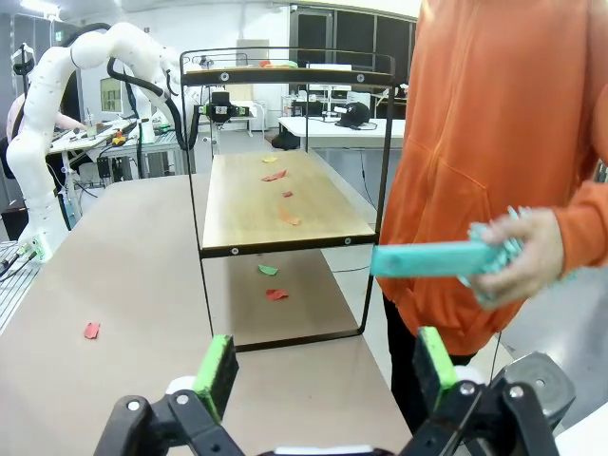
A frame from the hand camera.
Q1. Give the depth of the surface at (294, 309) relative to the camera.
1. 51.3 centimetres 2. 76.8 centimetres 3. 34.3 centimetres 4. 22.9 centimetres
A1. 1

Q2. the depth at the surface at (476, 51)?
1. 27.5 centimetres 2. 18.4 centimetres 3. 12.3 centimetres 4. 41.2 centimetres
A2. 4

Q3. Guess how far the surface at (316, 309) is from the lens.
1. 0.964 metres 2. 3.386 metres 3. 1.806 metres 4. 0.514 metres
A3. 4

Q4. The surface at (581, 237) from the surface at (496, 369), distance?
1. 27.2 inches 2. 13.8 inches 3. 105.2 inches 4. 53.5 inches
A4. 4

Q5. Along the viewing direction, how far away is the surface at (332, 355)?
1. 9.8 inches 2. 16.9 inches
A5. 2

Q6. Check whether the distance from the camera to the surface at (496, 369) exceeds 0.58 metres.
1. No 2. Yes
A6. 2

